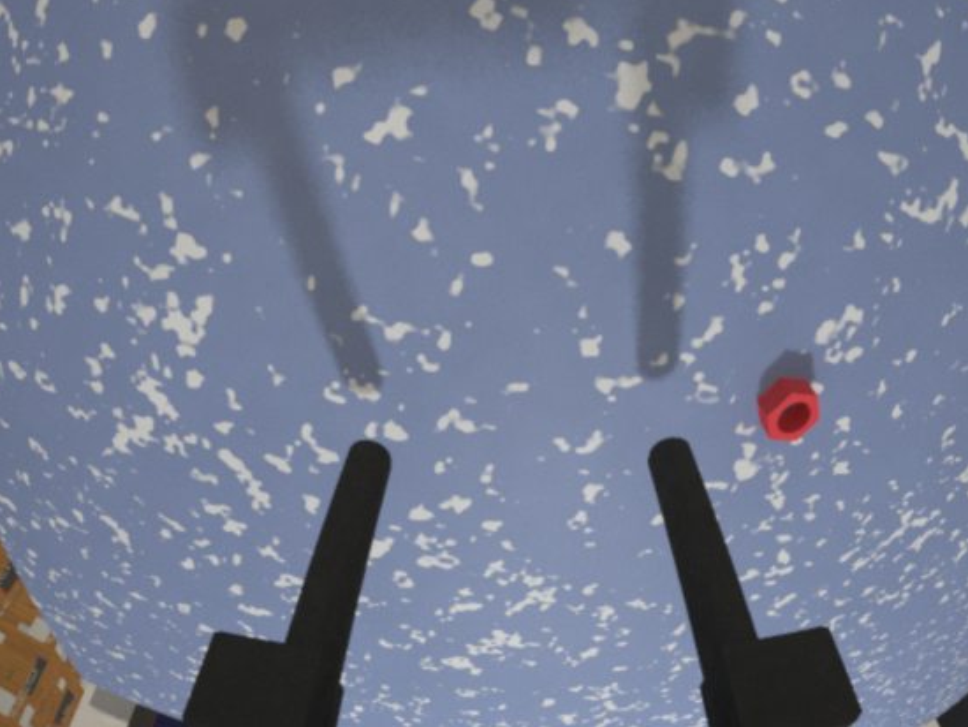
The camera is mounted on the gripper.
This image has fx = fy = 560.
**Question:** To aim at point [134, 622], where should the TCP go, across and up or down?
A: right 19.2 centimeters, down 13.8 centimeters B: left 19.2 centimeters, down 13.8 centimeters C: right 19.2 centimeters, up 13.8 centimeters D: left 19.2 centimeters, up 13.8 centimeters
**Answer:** B

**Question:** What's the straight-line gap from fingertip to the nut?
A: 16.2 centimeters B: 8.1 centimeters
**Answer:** B

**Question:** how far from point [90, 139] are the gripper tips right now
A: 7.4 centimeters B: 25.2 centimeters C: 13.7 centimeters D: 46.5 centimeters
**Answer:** C

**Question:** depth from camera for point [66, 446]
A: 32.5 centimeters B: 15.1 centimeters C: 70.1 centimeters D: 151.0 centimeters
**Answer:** B

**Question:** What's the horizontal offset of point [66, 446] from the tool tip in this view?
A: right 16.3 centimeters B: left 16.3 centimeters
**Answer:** B

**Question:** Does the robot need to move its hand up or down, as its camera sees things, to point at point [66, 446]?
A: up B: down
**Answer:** B

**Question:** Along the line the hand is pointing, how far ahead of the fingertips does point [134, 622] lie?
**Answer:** 0.8 centimeters

